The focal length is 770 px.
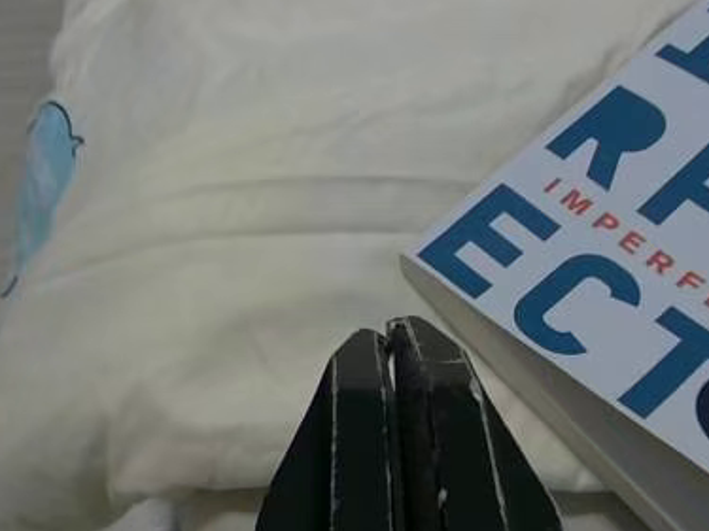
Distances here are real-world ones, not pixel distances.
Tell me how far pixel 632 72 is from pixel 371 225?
0.107m

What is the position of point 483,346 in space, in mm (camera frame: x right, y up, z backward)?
(38, -24, -231)

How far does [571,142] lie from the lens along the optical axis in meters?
0.255

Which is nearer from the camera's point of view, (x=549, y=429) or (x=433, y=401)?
(x=433, y=401)

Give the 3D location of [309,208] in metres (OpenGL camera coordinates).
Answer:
(-0.014, 0.018, -0.249)

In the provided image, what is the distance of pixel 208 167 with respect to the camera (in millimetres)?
257

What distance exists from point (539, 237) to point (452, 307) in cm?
3.4

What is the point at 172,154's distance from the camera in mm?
264

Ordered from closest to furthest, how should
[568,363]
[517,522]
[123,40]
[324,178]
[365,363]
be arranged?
[517,522], [365,363], [568,363], [324,178], [123,40]

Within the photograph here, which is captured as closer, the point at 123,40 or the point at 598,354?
the point at 598,354

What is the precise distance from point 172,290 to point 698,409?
15.4cm

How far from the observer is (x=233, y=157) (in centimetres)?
25.8

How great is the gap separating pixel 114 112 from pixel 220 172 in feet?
0.224

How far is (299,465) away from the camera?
7.9 cm

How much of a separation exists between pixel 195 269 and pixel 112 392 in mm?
46

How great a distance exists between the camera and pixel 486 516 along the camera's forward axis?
0.230 ft

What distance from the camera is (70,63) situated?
1.151ft

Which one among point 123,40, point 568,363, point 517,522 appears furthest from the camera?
point 123,40

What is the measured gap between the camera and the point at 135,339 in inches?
9.49

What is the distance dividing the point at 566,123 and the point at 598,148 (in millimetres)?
14

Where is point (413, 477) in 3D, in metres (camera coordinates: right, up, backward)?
(0.006, -0.021, -0.079)

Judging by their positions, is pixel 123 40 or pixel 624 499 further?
pixel 123 40

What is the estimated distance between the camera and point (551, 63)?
276 mm
